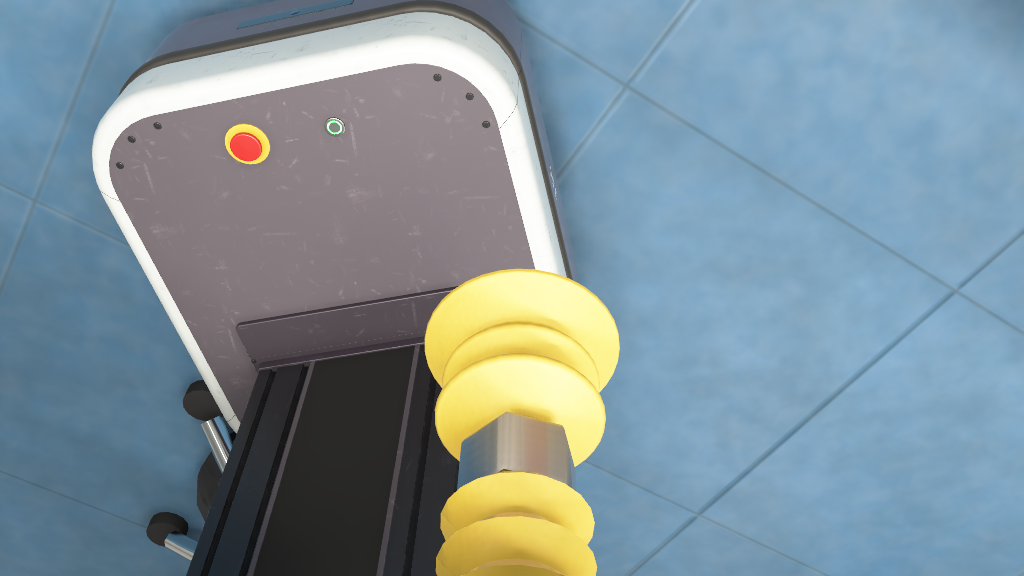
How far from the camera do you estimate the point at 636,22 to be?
120.1cm

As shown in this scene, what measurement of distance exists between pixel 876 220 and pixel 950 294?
18.6cm

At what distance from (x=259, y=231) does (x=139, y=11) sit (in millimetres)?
350

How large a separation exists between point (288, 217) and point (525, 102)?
0.295 meters

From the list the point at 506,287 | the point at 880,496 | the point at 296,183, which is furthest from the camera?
the point at 880,496

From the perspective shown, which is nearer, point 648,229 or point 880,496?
point 648,229

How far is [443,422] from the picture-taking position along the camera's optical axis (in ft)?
0.372

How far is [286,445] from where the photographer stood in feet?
3.525

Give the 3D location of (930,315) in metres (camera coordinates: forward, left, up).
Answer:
(1.458, -0.628, -0.041)

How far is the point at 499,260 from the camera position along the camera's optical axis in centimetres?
111.4

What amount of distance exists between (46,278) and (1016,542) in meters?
1.709

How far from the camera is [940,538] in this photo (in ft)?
5.768

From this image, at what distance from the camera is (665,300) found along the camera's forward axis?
4.774ft

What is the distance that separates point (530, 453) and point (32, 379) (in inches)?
66.38

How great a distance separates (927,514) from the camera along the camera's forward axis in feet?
5.646

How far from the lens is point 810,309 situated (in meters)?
1.458

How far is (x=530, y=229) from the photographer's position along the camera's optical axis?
108.9 centimetres

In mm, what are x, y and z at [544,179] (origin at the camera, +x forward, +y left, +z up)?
(1150, -38, 128)

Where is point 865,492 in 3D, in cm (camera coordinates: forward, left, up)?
(169.2, -61.6, -35.6)

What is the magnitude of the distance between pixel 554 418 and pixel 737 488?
1666 millimetres

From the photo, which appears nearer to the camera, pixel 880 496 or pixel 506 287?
pixel 506 287

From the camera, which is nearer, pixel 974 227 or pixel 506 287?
pixel 506 287

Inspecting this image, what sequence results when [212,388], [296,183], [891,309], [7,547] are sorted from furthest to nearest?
[7,547] > [891,309] > [212,388] > [296,183]
